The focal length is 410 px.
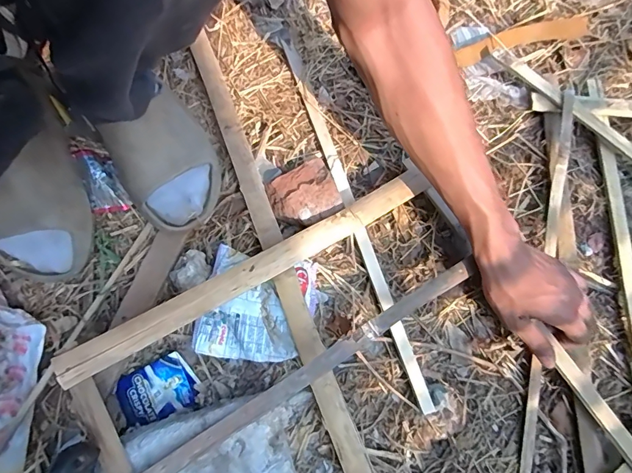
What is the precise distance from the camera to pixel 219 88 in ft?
1.694

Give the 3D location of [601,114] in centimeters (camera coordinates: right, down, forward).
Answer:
(36.1, -15.4, 52.1)

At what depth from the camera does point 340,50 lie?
55.3 centimetres

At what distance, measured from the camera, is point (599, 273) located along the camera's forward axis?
492mm

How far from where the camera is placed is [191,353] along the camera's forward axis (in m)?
0.468

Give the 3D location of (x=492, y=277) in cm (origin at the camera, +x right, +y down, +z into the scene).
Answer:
(17.7, 4.1, 41.2)

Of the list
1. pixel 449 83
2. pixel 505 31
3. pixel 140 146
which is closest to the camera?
pixel 449 83

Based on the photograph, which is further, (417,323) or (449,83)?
(417,323)

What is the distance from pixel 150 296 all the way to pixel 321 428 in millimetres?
239

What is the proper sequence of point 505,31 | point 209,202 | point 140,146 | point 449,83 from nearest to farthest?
point 449,83, point 140,146, point 209,202, point 505,31

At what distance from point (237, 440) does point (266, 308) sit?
0.140m

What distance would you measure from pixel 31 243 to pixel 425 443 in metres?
0.481

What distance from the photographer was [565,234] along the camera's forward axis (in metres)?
0.485

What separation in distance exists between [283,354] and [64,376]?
0.210m

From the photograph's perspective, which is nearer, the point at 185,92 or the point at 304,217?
the point at 304,217

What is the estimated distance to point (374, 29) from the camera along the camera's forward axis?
0.323 metres

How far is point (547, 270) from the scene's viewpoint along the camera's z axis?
0.407 metres

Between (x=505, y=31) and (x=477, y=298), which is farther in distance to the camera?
(x=505, y=31)

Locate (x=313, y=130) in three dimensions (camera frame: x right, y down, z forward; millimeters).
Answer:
(-3, -134, 519)

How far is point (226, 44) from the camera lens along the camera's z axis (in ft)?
1.791

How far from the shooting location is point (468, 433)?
0.451 metres

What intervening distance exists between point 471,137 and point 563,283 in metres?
0.175

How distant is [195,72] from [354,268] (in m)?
0.331
